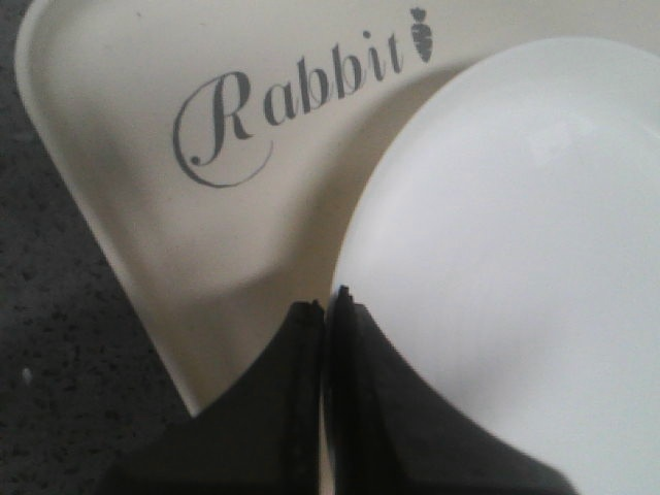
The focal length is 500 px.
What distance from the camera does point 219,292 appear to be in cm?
14.4

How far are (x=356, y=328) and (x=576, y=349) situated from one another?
0.371ft

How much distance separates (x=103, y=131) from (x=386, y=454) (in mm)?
120

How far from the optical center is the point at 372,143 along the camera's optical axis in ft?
0.549

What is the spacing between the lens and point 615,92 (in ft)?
0.603

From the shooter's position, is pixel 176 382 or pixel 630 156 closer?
pixel 176 382

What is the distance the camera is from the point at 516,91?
0.568ft

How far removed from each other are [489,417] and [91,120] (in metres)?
0.150

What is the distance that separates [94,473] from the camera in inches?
5.01

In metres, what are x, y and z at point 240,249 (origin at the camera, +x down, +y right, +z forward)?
(0.007, -0.026, 0.148)

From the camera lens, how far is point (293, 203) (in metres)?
0.155

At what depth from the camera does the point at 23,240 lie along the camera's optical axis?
0.133 meters

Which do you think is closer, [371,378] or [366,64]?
[371,378]

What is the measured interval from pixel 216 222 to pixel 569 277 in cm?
12.4

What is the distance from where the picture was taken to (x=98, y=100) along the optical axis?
0.144 metres

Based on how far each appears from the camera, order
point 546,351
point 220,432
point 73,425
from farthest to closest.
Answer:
1. point 546,351
2. point 73,425
3. point 220,432

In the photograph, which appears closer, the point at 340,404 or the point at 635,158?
the point at 340,404

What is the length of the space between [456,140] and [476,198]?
21 millimetres

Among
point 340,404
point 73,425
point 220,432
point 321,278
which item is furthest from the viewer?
point 321,278

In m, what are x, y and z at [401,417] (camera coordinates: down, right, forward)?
(0.027, 0.010, 0.070)

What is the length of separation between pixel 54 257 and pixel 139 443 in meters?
0.054

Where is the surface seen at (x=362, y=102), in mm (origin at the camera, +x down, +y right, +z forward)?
(-41, 11, 169)

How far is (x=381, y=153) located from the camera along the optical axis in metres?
0.168
